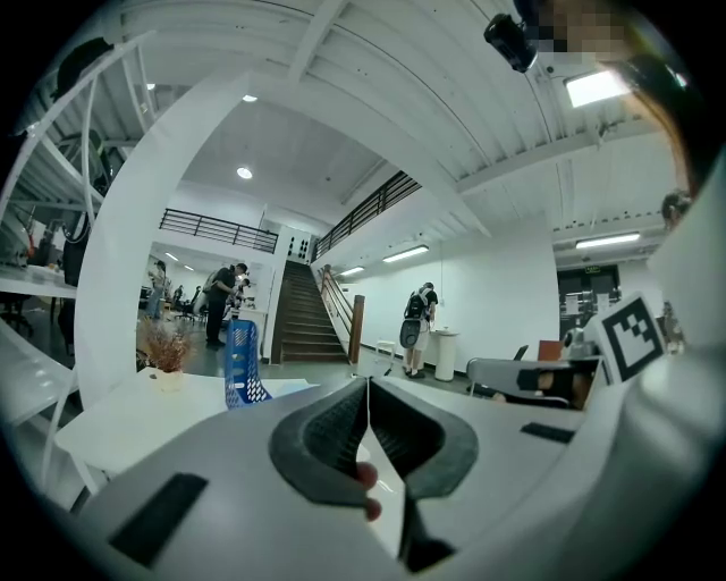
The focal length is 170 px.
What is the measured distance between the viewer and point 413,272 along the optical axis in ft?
12.44

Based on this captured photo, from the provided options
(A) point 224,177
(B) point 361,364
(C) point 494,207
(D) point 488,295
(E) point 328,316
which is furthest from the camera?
(A) point 224,177

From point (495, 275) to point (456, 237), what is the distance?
42.56 inches

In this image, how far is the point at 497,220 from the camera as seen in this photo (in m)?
2.29

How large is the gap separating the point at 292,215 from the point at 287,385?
25.577 ft

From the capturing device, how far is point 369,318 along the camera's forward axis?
4798 mm

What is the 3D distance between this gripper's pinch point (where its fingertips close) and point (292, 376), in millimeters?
2323

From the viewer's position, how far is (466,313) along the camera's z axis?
2.67 m

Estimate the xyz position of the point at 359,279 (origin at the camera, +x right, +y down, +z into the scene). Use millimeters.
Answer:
(-203, -395, 5577)

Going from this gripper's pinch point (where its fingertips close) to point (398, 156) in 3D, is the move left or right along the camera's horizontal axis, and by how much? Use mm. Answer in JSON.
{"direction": "right", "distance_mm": 320}

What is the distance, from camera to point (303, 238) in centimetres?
805.4

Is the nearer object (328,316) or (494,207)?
(494,207)

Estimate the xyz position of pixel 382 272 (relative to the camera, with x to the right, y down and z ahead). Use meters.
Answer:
(0.488, -0.521, 4.670)

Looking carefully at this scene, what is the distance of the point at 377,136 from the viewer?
1232 millimetres

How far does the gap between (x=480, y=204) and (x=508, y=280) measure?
1.23m

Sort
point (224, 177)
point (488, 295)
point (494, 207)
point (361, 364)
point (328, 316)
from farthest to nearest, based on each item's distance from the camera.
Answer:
point (224, 177), point (328, 316), point (361, 364), point (488, 295), point (494, 207)

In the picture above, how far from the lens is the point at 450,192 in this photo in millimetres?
1728

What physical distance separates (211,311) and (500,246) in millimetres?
5128

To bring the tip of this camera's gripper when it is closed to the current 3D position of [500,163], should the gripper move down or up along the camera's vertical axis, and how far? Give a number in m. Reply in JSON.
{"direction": "up", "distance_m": 1.453}

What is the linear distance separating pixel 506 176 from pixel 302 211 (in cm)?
694.8

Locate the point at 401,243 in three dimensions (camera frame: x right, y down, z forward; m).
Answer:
(0.800, -1.082, 3.689)

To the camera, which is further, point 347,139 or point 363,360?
point 347,139

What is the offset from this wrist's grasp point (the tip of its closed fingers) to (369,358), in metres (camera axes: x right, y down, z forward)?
(0.077, 1.353, 3.359)

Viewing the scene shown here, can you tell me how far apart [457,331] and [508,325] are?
861 millimetres

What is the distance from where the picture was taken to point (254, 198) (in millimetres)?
5874

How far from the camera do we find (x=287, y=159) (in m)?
4.90

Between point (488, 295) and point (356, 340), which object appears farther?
point (356, 340)
